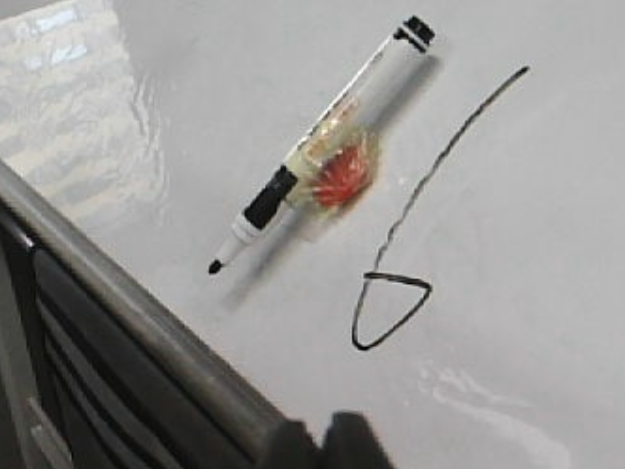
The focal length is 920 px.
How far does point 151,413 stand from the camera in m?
0.474

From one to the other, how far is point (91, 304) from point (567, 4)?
11.90 inches

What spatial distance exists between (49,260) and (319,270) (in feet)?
0.798

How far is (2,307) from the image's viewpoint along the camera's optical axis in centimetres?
105.5

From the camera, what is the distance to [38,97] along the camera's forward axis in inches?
26.25

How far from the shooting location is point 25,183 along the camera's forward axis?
0.628m

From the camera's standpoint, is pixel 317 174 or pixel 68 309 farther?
pixel 68 309

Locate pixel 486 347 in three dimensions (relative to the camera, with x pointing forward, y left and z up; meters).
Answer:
(0.320, -0.061, -0.039)

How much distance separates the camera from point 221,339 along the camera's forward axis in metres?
0.417

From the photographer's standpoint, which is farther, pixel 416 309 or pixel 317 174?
pixel 317 174

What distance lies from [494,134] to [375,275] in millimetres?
72

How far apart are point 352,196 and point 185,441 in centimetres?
14.5

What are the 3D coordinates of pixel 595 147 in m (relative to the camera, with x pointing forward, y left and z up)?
(0.319, -0.098, 0.030)

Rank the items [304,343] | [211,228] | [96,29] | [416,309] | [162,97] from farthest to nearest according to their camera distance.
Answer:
[96,29]
[162,97]
[211,228]
[304,343]
[416,309]

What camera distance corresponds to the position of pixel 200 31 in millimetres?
538

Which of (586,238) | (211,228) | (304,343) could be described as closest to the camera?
(586,238)

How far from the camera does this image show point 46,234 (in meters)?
0.560

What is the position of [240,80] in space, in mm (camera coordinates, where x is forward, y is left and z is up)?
(488, 38, 82)

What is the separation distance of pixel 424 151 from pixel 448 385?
99 mm

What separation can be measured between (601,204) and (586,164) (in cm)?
1.7

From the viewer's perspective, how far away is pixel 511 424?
0.304 meters

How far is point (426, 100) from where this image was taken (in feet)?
1.259

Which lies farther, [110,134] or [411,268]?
[110,134]
